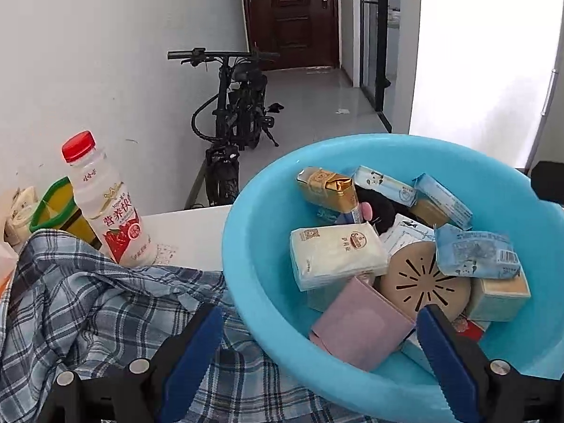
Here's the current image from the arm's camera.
Input: After rotating the photo 90 degrees clockwise, is the red-capped drink bottle at (106, 202) higher or lower than the white tissue pack?
A) higher
B) lower
Output: A)
Input: When the red-capped drink bottle at (106, 202) is pulled away from the white tissue pack, which side of the red-capped drink bottle at (106, 202) goes first, right or left?
A) right
B) left
Output: B)
Input: Because of the plaid shirt at (98, 311), which side of the frame is the safe lane, left or right?
A) left
B) right
Output: B)
Input: To get rid of the part of the plaid shirt at (98, 311) with a single half-width crop, which side should I cut away, right or left?
A) right
B) left
Output: B)
